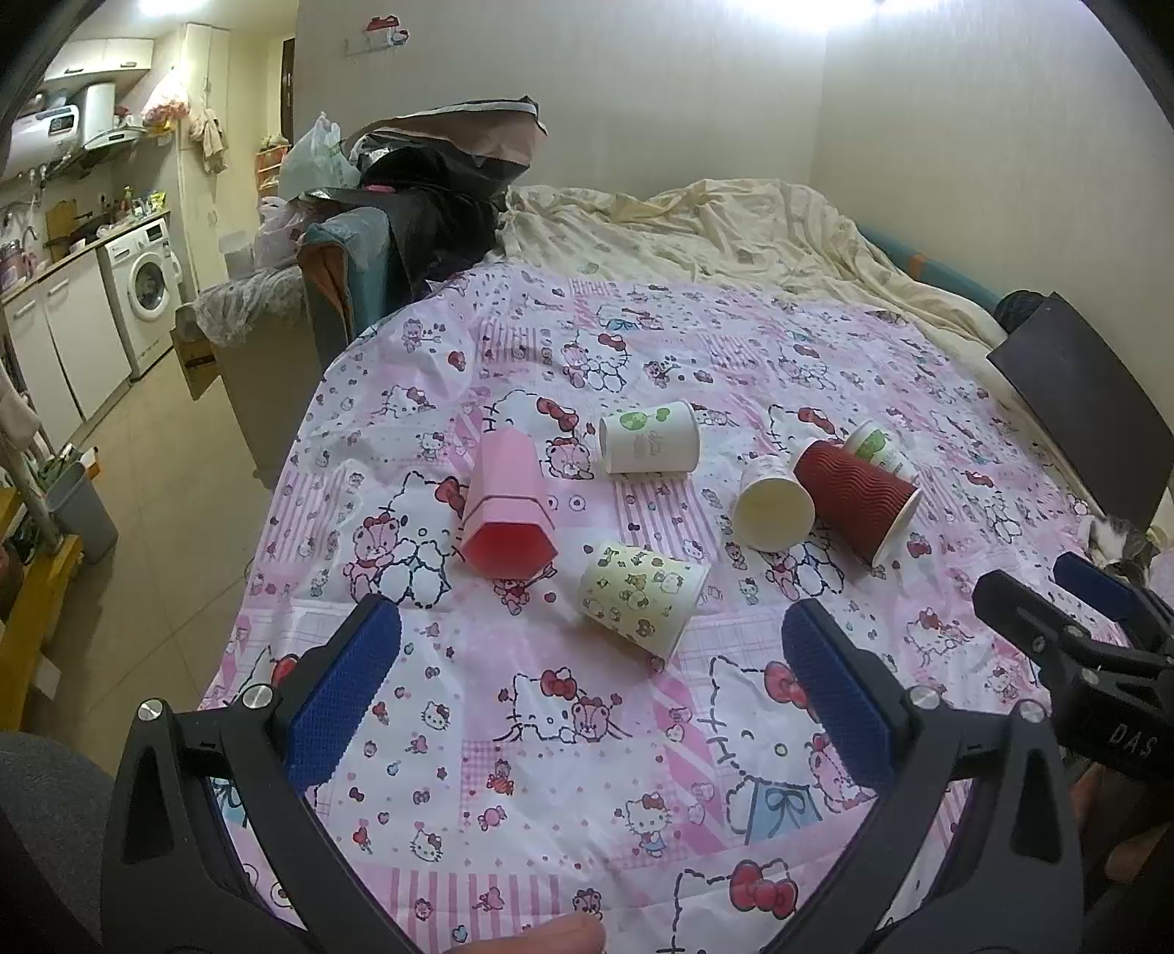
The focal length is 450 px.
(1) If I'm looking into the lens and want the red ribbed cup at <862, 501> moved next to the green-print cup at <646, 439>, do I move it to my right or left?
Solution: right
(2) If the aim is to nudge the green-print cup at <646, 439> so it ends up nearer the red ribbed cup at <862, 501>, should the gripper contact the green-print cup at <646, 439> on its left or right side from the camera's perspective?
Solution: left
